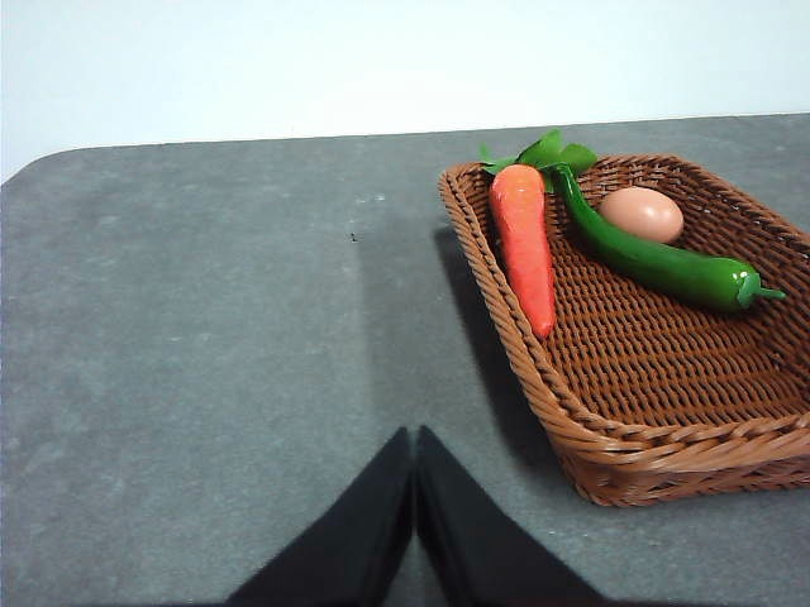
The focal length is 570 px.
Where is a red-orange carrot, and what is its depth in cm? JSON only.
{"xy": [524, 240], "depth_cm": 36.5}
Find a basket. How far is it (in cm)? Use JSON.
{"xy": [658, 443], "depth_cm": 19.8}
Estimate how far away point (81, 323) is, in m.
0.380
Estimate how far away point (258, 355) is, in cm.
34.7
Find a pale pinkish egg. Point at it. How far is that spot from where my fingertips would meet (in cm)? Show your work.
Where the fingertips would meet: pixel (419, 442), depth ≈ 12.3 cm
Pale pinkish egg: pixel (642, 214), depth ≈ 40.7 cm
Forward = object depth - fingertip depth = 40.7 - 12.3 = 28.4 cm
Right of the fingertips ≈ 16.0 cm
Down from the fingertips ≈ -9.3 cm
Total distance = sqrt(forward^2 + right^2 + down^2) = sqrt(28.4^2 + 16.0^2 + (-9.3)^2) = 33.9 cm
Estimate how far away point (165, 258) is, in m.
0.452
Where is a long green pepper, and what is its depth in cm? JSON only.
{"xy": [658, 264], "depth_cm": 36.4}
